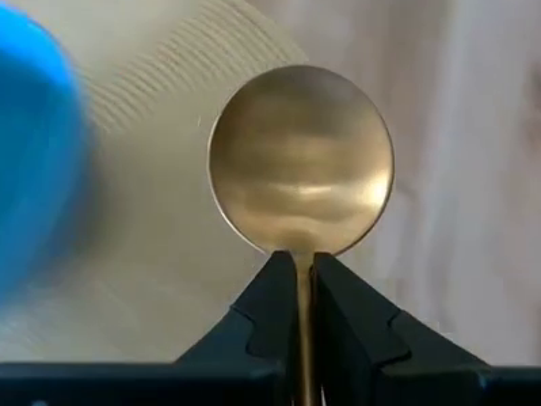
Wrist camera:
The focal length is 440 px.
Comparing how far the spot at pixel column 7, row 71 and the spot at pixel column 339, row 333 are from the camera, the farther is the spot at pixel column 7, row 71.
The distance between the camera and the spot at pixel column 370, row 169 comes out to 0.151m.
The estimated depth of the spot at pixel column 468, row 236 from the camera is 0.213m.
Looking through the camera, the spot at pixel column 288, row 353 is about 0.064m away.
